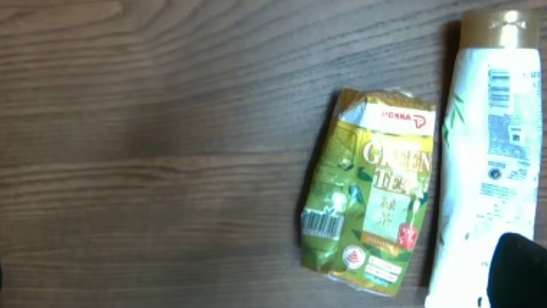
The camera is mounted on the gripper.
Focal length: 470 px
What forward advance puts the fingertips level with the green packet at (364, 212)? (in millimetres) 174 millimetres
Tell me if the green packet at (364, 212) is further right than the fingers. yes
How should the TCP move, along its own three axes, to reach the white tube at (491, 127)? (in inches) right by 6.6 inches, down by 3.2 inches and forward by 7.7 inches
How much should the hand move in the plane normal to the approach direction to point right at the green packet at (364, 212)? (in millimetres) right by 85 millimetres and down by 135 millimetres
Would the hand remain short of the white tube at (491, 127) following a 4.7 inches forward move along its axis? yes
